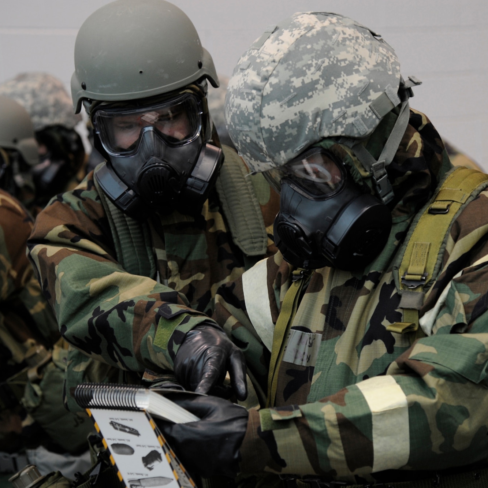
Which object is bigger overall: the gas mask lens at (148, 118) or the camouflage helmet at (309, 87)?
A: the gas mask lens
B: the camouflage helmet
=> B
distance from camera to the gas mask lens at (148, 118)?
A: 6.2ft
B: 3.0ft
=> A
